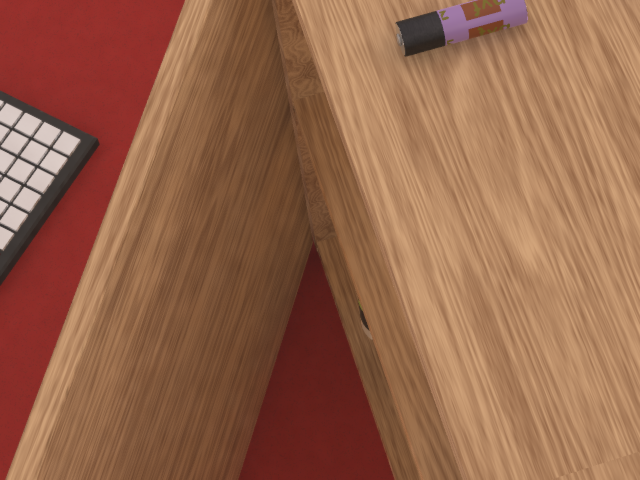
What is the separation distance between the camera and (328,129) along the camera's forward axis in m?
1.083

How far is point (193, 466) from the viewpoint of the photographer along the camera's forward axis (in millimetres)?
1073

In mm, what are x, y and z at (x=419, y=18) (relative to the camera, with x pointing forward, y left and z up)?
(841, -50, 112)

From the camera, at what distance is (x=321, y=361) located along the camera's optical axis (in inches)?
49.73

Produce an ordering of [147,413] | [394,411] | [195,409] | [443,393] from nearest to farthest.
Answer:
[443,393], [147,413], [195,409], [394,411]

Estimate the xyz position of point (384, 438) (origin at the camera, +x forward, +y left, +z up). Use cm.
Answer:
(121.3, -4.7, -14.4)

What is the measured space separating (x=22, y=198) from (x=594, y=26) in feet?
1.991

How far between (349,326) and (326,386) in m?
0.048

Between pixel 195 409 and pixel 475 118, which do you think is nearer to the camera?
pixel 475 118

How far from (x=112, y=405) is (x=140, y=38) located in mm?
597

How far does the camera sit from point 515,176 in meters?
0.818

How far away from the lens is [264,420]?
1246 millimetres

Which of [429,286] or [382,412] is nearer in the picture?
[429,286]

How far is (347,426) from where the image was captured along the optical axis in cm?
123.9

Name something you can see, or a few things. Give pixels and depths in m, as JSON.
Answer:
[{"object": "battery", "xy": [458, 24], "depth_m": 0.839}]

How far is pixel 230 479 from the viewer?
3.923 feet

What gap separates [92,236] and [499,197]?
0.576 meters

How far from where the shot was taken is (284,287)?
4.045 feet
